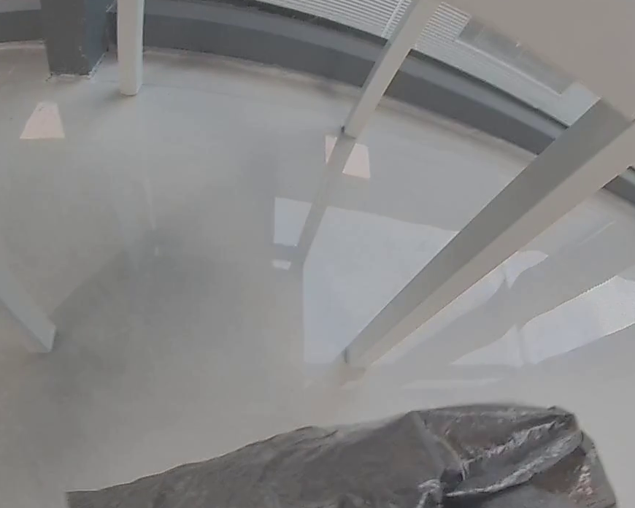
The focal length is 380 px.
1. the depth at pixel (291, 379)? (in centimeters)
Around 39 centimeters.
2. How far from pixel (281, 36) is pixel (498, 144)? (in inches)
Roughly 18 inches.
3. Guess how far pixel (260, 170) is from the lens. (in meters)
The depth is 0.52 meters.
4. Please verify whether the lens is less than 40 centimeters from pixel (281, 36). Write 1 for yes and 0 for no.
0
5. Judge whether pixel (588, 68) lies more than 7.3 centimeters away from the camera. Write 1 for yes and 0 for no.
1
